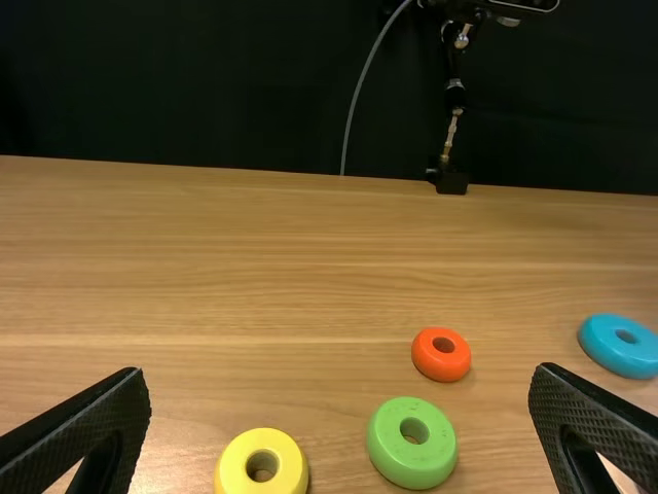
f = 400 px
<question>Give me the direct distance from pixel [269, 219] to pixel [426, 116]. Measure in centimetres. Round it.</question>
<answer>36 cm.</answer>
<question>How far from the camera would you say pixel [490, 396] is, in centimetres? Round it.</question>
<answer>28 cm.</answer>
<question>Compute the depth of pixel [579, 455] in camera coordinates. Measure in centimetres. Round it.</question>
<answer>7 cm.</answer>
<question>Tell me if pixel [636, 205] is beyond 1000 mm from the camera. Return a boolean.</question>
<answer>False</answer>
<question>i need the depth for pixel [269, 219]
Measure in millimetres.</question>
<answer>473 mm.</answer>
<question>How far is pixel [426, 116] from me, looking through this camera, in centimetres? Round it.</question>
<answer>68 cm.</answer>
